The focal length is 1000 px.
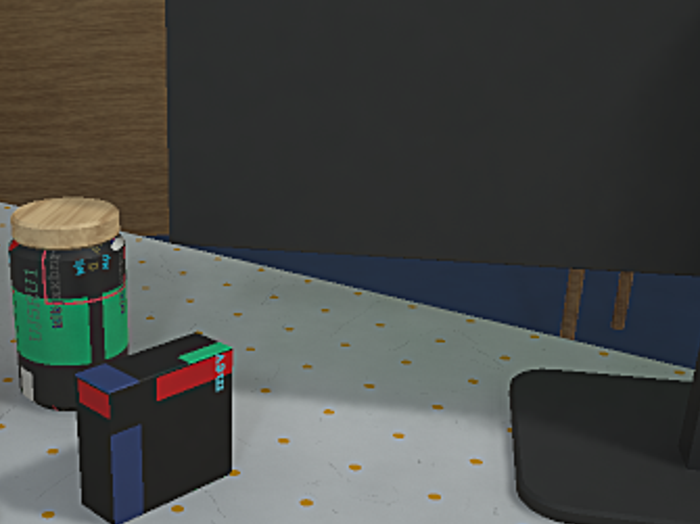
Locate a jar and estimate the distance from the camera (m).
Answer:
[65, 295], 0.564 m

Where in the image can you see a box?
[153,426]

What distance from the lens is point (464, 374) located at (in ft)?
2.231

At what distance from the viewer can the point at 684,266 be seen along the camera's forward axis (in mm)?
554

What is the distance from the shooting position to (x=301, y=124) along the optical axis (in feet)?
1.800

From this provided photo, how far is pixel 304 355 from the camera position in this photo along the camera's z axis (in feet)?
2.279

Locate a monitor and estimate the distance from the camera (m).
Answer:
(650, 126), 0.534 m

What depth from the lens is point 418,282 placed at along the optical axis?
2.788 m

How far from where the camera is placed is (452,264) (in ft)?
9.673

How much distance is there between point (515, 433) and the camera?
0.588m
